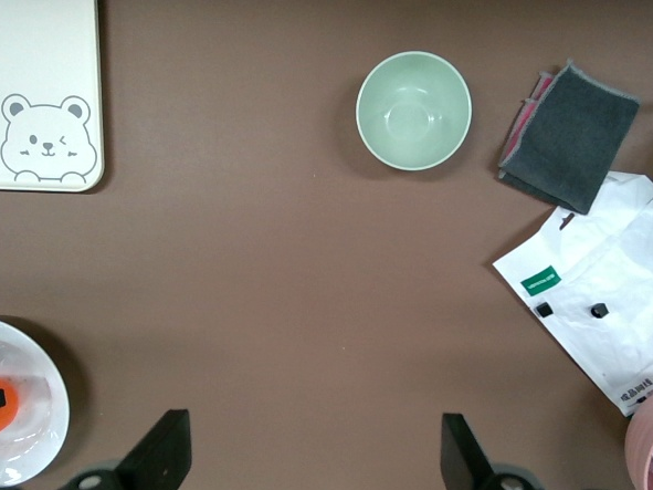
Check: the grey cloth at [559, 160] lies to the left of the end effector? Write 1 for yes and 0 for no.
0
would 60 cm of forward travel leave the gripper short of the green bowl at [414, 105]
Write 1 for yes and 0 for no.
0
In this picture, the green bowl at [414, 105] is left of the gripper or right?
Right.
What depth would a depth sensor at the camera report for the grey cloth at [559, 160]?
48.4 cm.
